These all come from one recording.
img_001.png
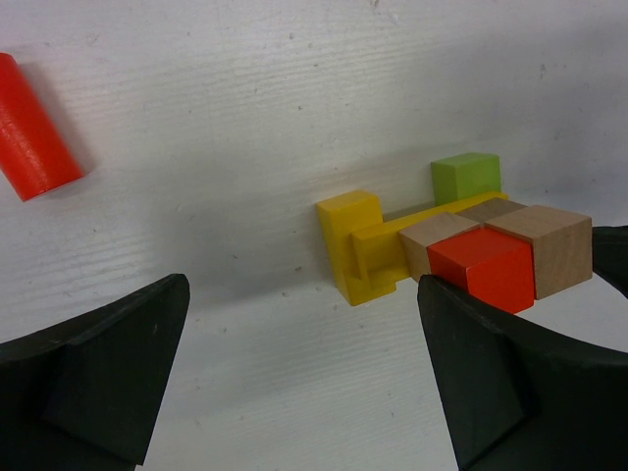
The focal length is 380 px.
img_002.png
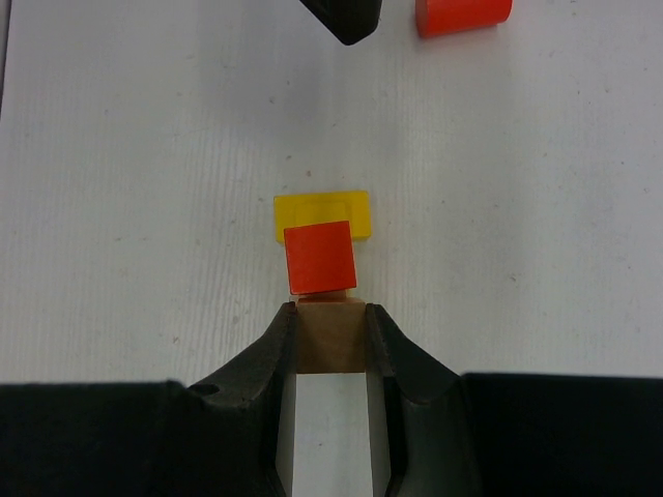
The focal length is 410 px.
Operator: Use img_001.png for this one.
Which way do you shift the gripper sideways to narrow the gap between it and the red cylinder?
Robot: left
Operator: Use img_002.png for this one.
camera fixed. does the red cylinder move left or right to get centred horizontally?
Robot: left
